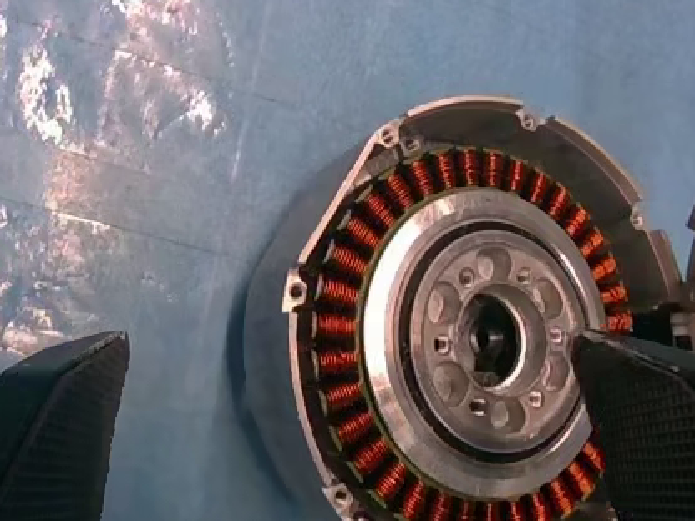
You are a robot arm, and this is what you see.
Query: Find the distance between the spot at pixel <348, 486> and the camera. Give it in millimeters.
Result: 128 mm
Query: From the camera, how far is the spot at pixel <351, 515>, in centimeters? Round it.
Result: 12 cm
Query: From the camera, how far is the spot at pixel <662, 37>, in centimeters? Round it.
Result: 25 cm
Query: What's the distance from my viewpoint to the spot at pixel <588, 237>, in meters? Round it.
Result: 0.17 m
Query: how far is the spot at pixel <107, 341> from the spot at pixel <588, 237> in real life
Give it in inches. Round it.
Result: 5 in
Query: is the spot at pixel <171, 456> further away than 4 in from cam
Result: yes
